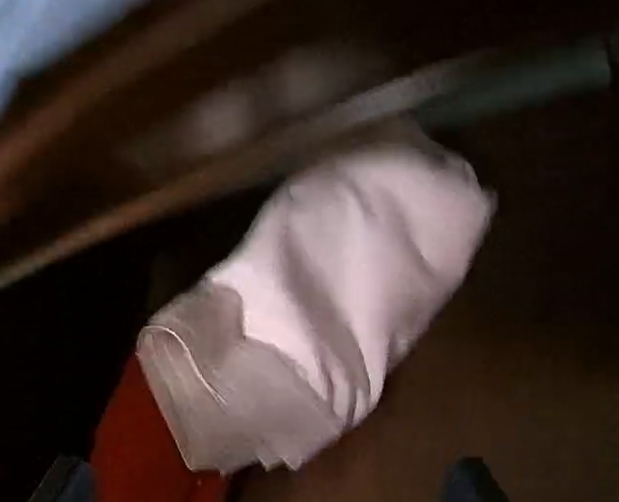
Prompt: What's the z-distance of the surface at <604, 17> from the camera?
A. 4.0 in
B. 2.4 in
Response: A.

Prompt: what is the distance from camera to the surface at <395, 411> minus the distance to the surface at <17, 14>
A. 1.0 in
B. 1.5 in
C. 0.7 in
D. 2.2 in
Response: B.

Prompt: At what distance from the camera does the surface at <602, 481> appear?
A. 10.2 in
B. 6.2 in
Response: B.

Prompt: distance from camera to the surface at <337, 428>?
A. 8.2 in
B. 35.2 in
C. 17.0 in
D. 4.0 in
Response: A.

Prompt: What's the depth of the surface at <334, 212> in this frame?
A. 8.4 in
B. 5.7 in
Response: A.

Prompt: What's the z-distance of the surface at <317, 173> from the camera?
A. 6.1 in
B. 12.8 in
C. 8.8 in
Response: C.

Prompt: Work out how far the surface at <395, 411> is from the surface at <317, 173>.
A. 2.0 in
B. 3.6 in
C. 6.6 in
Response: B.

